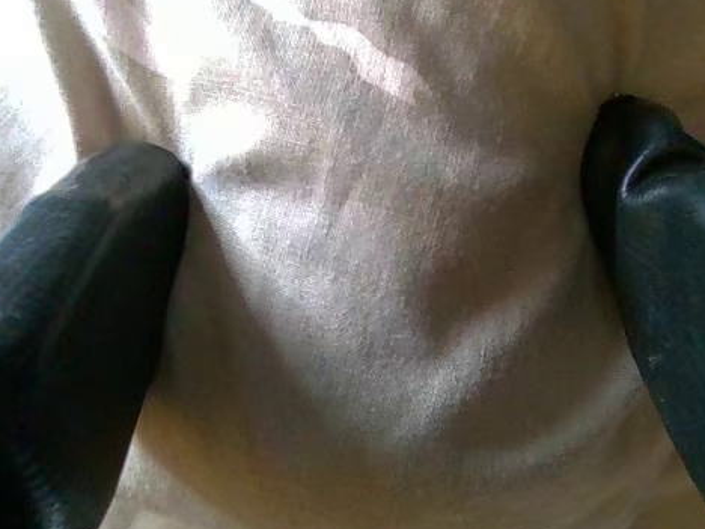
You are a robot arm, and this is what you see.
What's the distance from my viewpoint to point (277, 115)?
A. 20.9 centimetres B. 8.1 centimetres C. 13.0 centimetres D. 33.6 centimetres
B.
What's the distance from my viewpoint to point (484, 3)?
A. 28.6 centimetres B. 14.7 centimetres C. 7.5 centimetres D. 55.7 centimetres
C.
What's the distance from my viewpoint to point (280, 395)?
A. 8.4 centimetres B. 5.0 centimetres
A.
